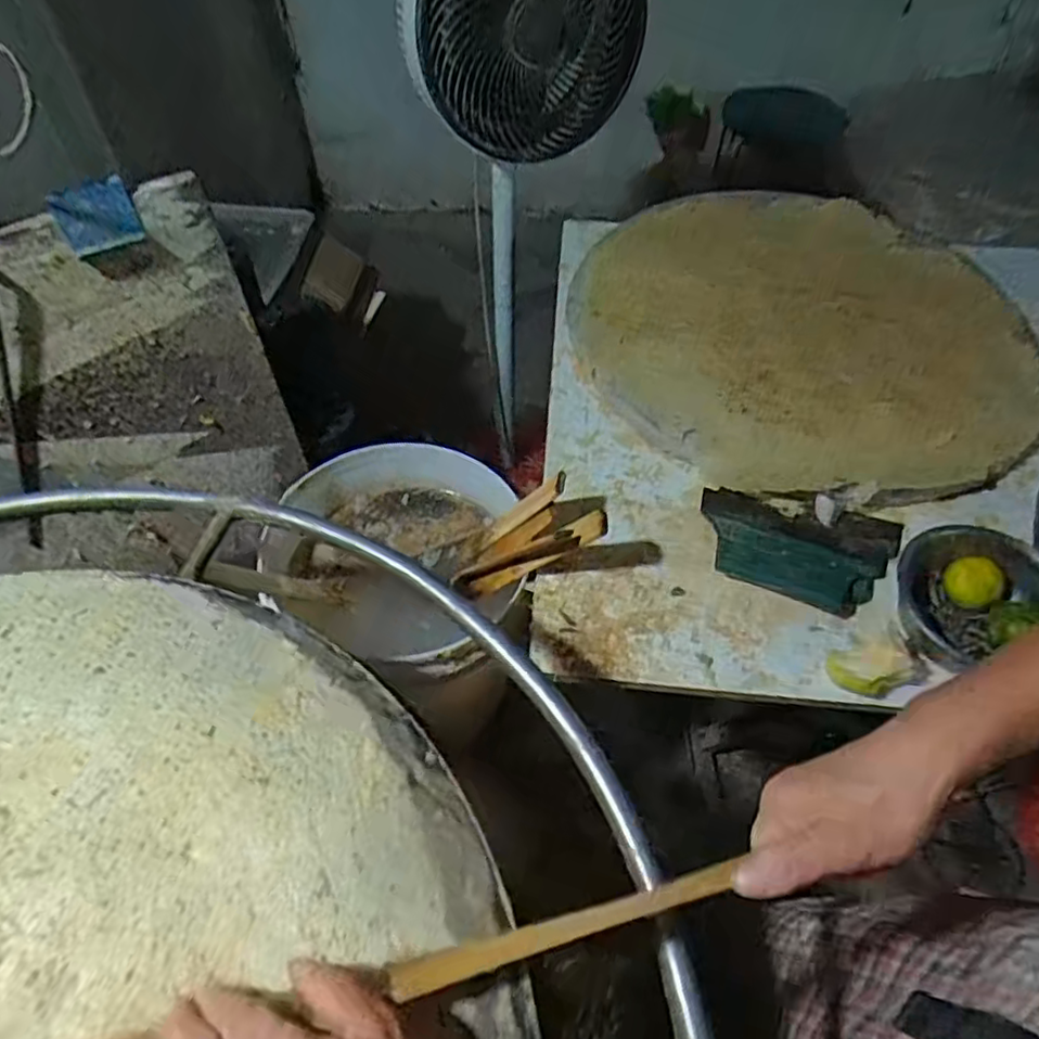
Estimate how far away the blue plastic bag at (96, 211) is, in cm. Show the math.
Edge pixels: (60, 231), (134, 204)
True span: about 7.2 cm
Span in pixels = sqrt((134 - 60)^2 + (231 - 204)^2) = 79 px
Focal length: about 710 px
Distance = focal length * true span / span in pixels = 710 * 7.2 / 79 = 64.7 cm
